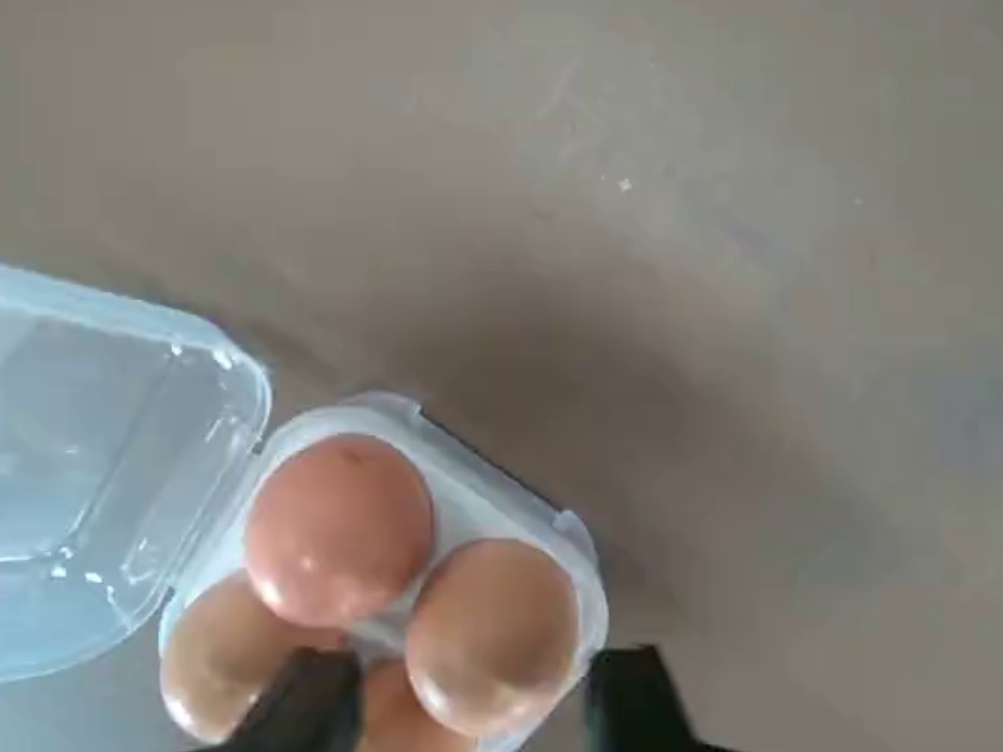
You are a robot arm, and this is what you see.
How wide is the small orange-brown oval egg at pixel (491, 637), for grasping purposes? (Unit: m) approximately 0.040 metres
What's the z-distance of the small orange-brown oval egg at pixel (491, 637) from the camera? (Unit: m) approximately 0.171 metres
